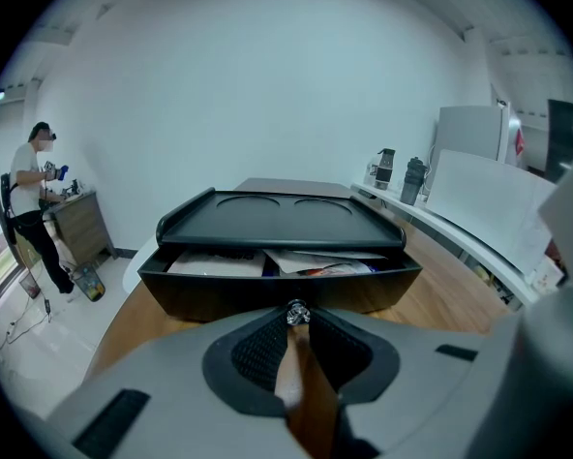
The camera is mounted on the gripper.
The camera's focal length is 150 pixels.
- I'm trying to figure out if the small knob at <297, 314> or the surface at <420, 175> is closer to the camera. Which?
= small knob at <297, 314>
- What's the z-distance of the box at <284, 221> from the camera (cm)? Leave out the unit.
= 13.6
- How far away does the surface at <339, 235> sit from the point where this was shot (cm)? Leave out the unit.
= 12.3
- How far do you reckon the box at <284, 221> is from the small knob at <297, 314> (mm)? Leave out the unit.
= 80
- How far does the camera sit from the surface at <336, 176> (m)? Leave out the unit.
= 0.870
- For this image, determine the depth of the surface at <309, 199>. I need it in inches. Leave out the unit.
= 7.2
